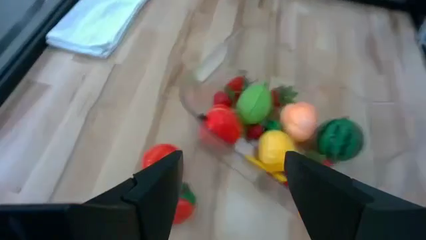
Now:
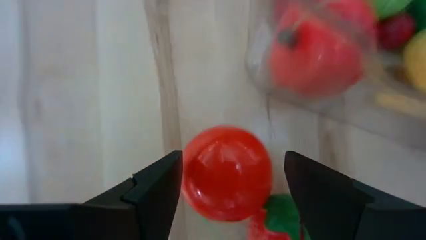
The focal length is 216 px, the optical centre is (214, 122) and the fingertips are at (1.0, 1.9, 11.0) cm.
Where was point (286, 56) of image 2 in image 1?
[201, 122]
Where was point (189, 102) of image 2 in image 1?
[161, 135]
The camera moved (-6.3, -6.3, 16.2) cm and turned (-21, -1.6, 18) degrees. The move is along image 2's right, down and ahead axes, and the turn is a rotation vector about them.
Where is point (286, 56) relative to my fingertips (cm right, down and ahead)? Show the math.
Match in image 1: (201, 122)
Lens distortion: small
Without the rotation = (201, 122) rotated by (21, 1.6, -18) degrees = (194, 44)
Shift in x = 194 - 286 = -92 px
Pixels from centre = 194 - 214 = -20 px
Depth = (focal length * move right - pixels from centre * move ahead) / shift = (216 * (-6.3) - (-20) * 16.2) / (-92) = (-1360.8 - (-324)) / (-92) = -1036.8 / (-92) = 11.3 cm
Right of the camera = (x - centre x) * depth / focal length = (286 - 214) * 11.3 / 216 = 3.8 cm
Down from the camera = (y - centre y) * depth / focal length = (56 - 122) * 11.3 / 216 = -3.5 cm
Offset = (right, down, depth) - fingertips = (3.8, -3.5, 11.3) - (1.0, 1.9, 11.0) = (2.8, -5.4, 0.3) cm
Would closing now pinch that exact spot? no
